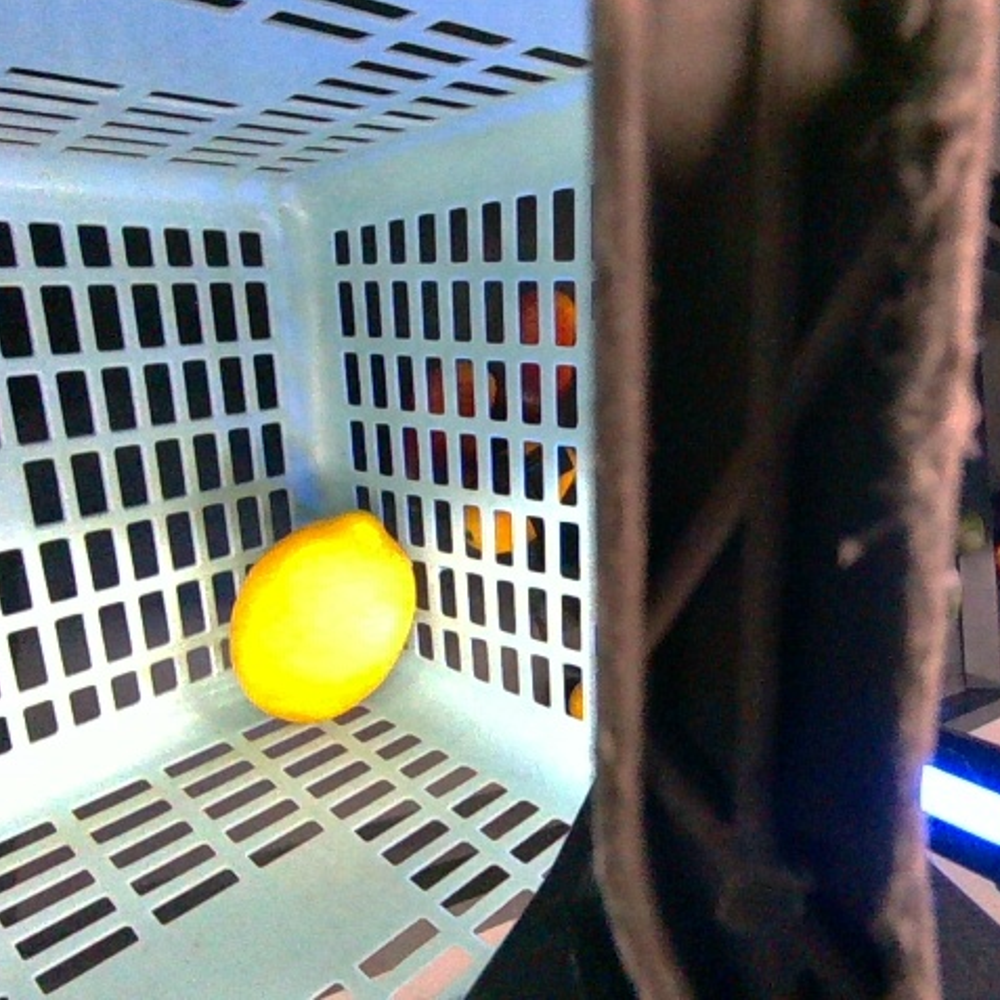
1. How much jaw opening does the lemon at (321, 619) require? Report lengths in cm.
7.6 cm
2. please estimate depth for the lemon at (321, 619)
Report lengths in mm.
302 mm
